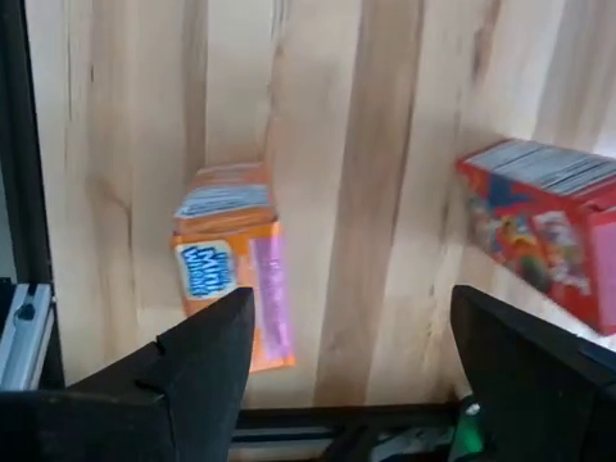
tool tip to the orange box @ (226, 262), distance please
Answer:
roughly 64 mm
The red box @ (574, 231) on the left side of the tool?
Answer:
no
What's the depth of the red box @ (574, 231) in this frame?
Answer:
roughly 191 mm
